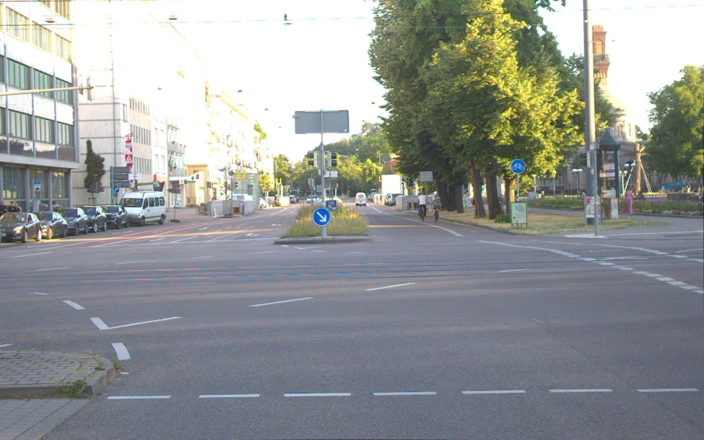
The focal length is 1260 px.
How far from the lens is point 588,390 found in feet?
33.7

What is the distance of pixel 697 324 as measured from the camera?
14935 millimetres

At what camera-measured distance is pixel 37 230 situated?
200ft

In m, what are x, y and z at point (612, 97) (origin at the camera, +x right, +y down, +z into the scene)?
(13.02, -5.80, 62.16)

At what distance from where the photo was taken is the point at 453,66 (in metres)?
59.8

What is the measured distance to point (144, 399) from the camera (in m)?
9.92

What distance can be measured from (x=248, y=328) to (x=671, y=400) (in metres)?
6.37

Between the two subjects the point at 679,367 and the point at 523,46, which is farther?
the point at 523,46

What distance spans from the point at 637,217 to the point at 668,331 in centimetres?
4524

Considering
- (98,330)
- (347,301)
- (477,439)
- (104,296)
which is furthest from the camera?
(104,296)

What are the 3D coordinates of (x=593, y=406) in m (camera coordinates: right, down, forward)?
(1.84, 1.43, 9.48)

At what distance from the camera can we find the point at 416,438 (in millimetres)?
8296

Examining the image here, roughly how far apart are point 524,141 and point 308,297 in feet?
134

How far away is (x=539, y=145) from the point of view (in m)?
57.6

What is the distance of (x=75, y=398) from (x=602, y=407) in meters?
4.03

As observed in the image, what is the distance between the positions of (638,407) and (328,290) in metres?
10.7

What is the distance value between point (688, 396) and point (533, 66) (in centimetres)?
6024

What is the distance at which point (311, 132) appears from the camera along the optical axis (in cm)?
4619

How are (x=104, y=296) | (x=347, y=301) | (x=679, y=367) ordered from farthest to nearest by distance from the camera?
(x=104, y=296) → (x=347, y=301) → (x=679, y=367)

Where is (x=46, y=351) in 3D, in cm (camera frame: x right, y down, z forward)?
(-316, 141, 1313)

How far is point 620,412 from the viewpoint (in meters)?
9.19

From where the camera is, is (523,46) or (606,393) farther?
(523,46)

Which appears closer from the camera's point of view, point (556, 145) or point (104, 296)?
point (104, 296)
